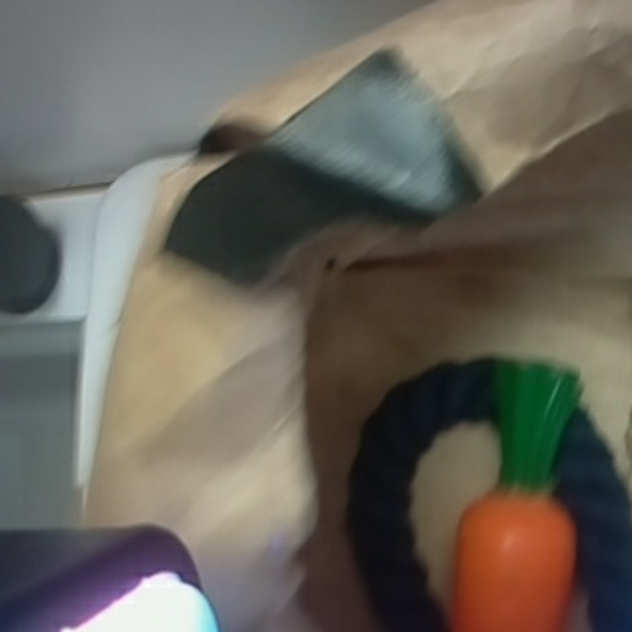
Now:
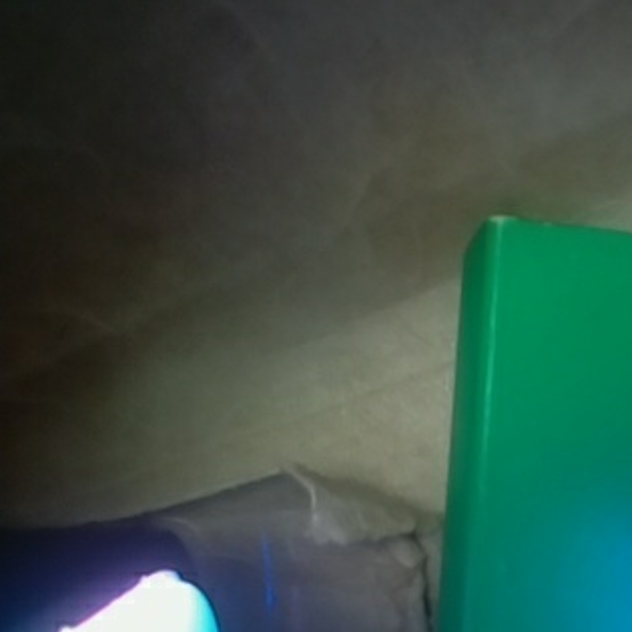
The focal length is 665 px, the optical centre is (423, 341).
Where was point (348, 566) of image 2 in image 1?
[626, 328]
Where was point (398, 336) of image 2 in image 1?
out of view
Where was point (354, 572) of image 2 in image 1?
[628, 331]
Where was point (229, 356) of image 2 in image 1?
[597, 221]
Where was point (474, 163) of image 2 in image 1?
out of view
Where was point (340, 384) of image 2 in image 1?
out of view
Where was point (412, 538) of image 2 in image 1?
out of view
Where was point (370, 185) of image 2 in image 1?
out of view
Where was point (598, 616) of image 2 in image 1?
out of view
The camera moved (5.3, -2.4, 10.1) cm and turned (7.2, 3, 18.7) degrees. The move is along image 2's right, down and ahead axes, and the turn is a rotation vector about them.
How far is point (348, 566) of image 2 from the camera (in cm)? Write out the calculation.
In image 1: (626, 328)
Lens distortion: small
With the camera's turn undone = (626, 328) rotated by (-7.2, -3, -18.7) degrees = (588, 352)
Shift in x = 588 − 348 = 240 px
Pixels from centre = 588 − 423 = 165 px
Depth = (focal length × move right − pixels from centre × move ahead) ÷ shift = (665 × 5.3 − 165 × 10.1) ÷ 240 = (3524.5 − 1666.5) ÷ 240 = 1858 ÷ 240 = 7.7 cm
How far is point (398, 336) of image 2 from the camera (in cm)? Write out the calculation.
In image 1: out of view, so can't triangulate
Depth by eye ≈ 8.3 cm
